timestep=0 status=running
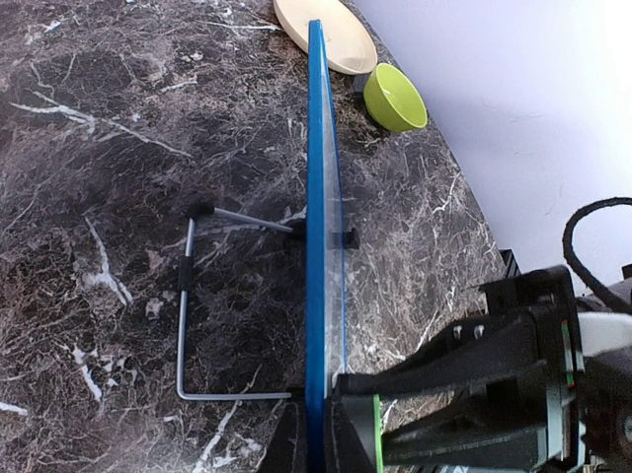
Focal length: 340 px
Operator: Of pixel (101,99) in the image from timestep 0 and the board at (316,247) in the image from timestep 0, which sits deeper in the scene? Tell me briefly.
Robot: Pixel (101,99) in the image from timestep 0, I'd say.
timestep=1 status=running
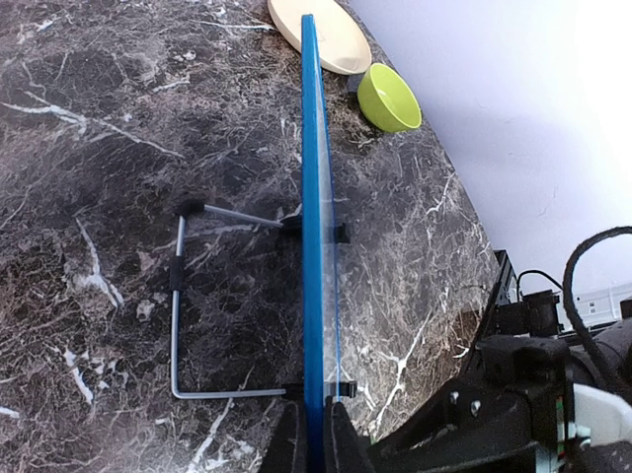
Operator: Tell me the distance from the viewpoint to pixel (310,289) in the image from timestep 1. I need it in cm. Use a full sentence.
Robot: The camera is 10.2 cm from pixel (310,289) in the image from timestep 1.
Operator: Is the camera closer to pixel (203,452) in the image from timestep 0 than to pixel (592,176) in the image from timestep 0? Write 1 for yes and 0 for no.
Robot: 1
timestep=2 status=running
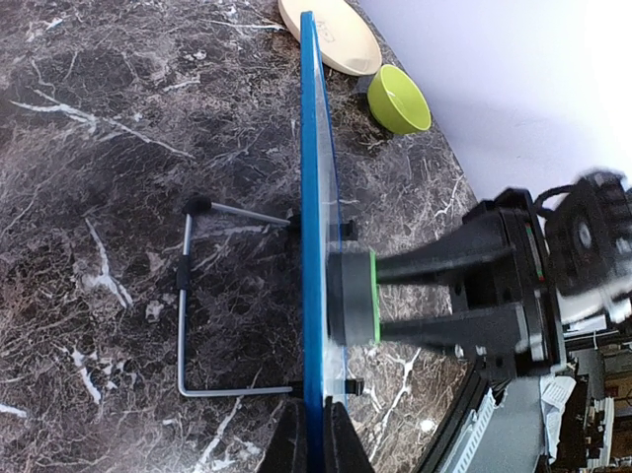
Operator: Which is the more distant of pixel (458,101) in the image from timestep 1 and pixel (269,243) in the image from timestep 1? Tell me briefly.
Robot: Pixel (458,101) in the image from timestep 1.
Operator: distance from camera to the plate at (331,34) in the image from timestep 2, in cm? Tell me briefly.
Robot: Roughly 46.1 cm.
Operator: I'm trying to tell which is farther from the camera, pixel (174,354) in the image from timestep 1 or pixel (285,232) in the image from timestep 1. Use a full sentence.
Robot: The more distant is pixel (285,232) in the image from timestep 1.
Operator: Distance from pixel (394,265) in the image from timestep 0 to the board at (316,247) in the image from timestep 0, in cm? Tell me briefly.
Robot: It's about 31.8 cm.
